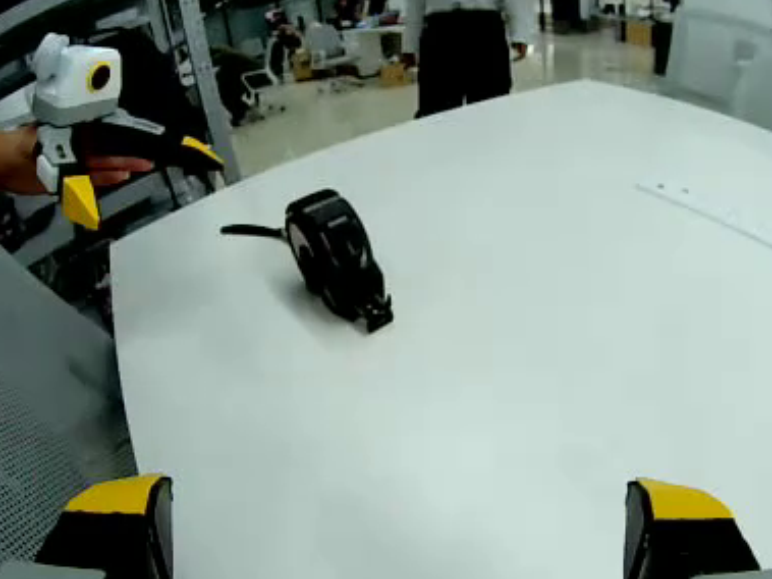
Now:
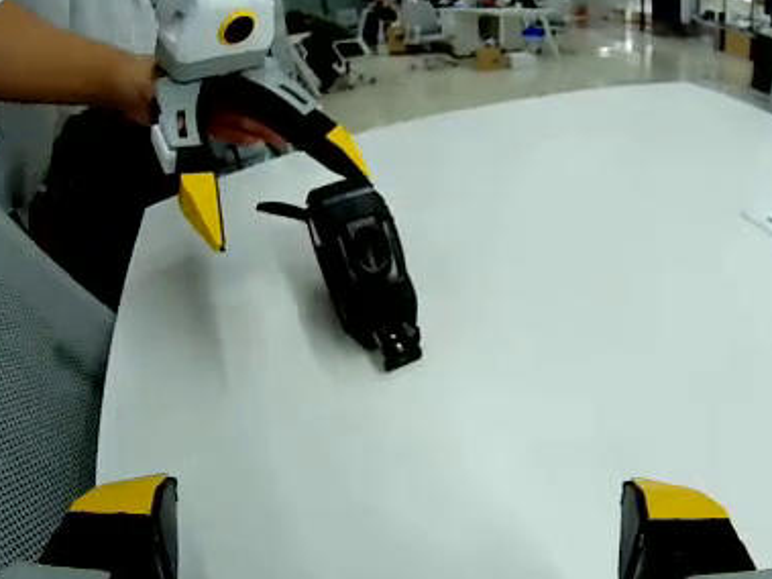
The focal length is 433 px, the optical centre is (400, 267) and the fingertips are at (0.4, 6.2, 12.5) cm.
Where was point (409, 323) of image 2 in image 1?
[380, 294]
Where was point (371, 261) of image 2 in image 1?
[350, 249]
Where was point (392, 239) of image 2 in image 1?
[361, 232]
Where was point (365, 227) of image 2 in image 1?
[341, 224]
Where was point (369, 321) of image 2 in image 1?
[351, 297]
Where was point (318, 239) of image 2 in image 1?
[301, 239]
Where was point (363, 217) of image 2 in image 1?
[338, 217]
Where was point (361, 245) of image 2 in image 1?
[341, 238]
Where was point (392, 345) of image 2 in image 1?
[370, 312]
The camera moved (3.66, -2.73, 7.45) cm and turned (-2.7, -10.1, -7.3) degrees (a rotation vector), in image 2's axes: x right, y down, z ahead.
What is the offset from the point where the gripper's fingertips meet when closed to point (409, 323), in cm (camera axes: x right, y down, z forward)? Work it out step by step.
Match in image 1: (380, 294)
Lens distortion: small
Without the rotation = (380, 294) rotated by (2.7, 10.1, 7.3) degrees = (454, 276)
Shift in y = 276 − 323 = -47 px
Pixels from centre = 276 − 267 = 9 px
Depth = (focal length × move down − pixels from centre × move ahead) ÷ shift = (433 × (-2.73) − 9 × 7.45) ÷ (-47) = (-1182.09 − 67.05) ÷ (-47) = -1249.14 ÷ (-47) = 26.6 cm
Right of the camera = (x − centre x) × depth ÷ focal length = (409 − 400) × 26.6 ÷ 433 = 0.6 cm
Down from the camera = (y − centre y) × depth ÷ focal length = (323 − 267) × 26.6 ÷ 433 = 3.4 cm
Offset = (right, down, depth) − fingertips = (0.6, 3.4, 26.6) − (0.4, 6.2, 12.5) = (0.2, -2.8, 14.1) cm
If I closed now, would that point be between the fingertips? no
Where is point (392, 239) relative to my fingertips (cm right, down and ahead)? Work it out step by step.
Match in image 1: (361, 232)
Lens distortion: small
Without the rotation = (361, 232) rotated by (2.7, 10.1, 7.3) degrees = (443, 212)
Shift in x = 443 − 392 = 51 px
Pixels from centre = 443 − 400 = 43 px
Depth = (focal length × move right − pixels from centre × move ahead) ÷ shift = (433 × 3.66 − 43 × 7.45) ÷ 51 = (1584.78 − 320.35) ÷ 51 = 1264.43 ÷ 51 = 24.8 cm
Right of the camera = (x − centre x) × depth ÷ focal length = (392 − 400) × 24.8 ÷ 433 = -0.5 cm
Down from the camera = (y − centre y) × depth ÷ focal length = (239 − 267) × 24.8 ÷ 433 = -1.6 cm
Offset = (right, down, depth) − fingertips = (-0.5, -1.6, 24.8) − (0.4, 6.2, 12.5) = (-0.9, -7.8, 12.3) cm
If I closed now, would that point be between the fingertips? no
